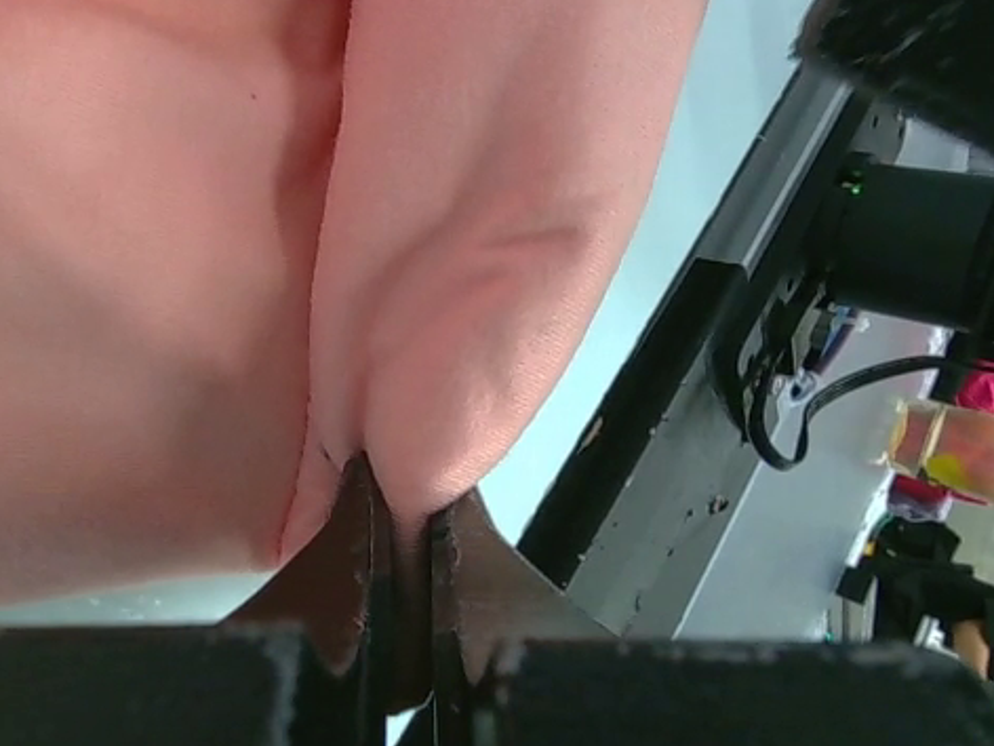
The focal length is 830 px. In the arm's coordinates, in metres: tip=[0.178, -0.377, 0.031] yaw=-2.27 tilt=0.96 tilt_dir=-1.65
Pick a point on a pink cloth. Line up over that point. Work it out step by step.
Pink cloth: at (171, 190)
Going straight down, the gripper lands at: (348, 452)
Offset right in the picture ≈ -0.033 m
Offset up in the picture ≈ 0.055 m
Picture right, in the arm's axes = (cos(yaw), sin(yaw)) = (cos(-2.27), sin(-2.27)) = (-0.644, -0.765)
Picture up, in the arm's axes = (-sin(yaw), cos(yaw)) = (0.765, -0.644)
Move = offset right × picture right + offset up × picture up = -0.033 × (-0.644, -0.765) + 0.055 × (0.765, -0.644) = (0.063, -0.010) m
Goal = tip + move = (0.178, -0.377) + (0.063, -0.010) = (0.241, -0.387) m
Length of the move = √(0.063² + (-0.010)²) = 0.064 m
Lined up before the move (within 0.02 m)? 0.064 ≥ 0.02, so no
